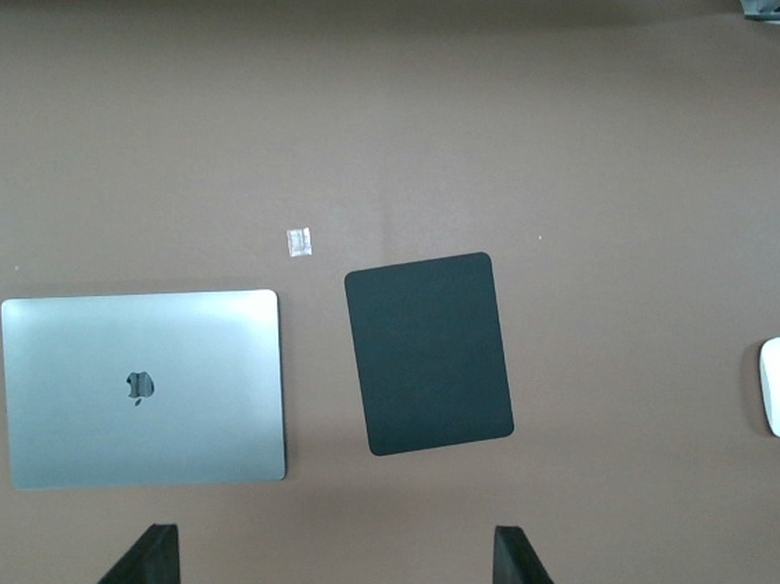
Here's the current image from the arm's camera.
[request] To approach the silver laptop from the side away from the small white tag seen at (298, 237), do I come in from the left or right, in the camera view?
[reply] left
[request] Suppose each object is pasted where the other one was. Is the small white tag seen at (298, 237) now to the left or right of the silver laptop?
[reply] left
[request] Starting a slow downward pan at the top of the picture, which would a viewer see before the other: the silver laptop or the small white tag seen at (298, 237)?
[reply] the small white tag
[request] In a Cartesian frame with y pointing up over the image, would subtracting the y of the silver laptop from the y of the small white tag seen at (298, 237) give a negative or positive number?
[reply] positive
